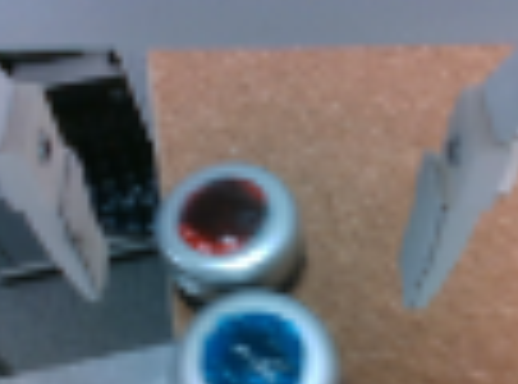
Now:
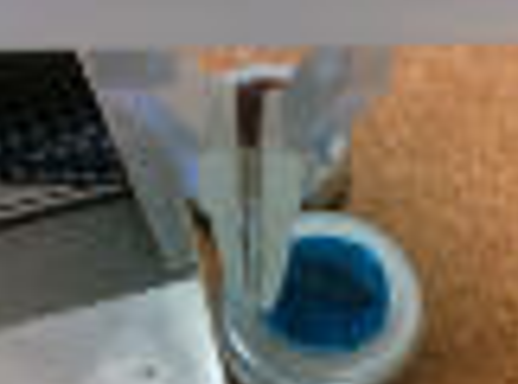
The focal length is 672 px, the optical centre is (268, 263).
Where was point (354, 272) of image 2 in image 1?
[281, 342]
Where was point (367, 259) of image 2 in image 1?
[293, 332]
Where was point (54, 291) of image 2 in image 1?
[110, 333]
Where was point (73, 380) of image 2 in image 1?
out of view
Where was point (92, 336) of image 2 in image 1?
[125, 379]
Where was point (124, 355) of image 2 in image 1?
out of view
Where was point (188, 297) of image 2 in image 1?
hidden
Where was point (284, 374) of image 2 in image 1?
out of view
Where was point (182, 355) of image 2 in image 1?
out of view
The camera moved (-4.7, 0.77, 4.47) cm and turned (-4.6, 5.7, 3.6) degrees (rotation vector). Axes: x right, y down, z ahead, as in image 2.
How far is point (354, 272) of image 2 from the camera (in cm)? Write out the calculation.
In image 1: (281, 342)
Lens distortion: small
With the camera's turn undone = (281, 342) rotated by (4.6, -5.7, -3.6) degrees = (217, 289)
Parallax in x = 217 - 354 = -137 px
Pixels from centre = 217 - 268 = -51 px
Depth = (focal length * move right - pixels from centre * move ahead) / parallax = (672 * (-4.7) - (-51) * 4.47) / (-137) = (-3158.4 - (-227.97)) / (-137) = -2930.43 / (-137) = 21.4 cm
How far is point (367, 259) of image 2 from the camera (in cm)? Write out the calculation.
In image 1: (293, 332)
Lens distortion: small
With the camera's turn undone = (293, 332) rotated by (4.6, -5.7, -3.6) degrees = (229, 278)
Parallax in x = 229 - 367 = -138 px
Pixels from centre = 229 - 268 = -39 px
Depth = (focal length * move right - pixels from centre * move ahead) / parallax = (672 * (-4.7) - (-39) * 4.47) / (-138) = (-3158.4 - (-174.33)) / (-138) = -2984.07 / (-138) = 21.6 cm
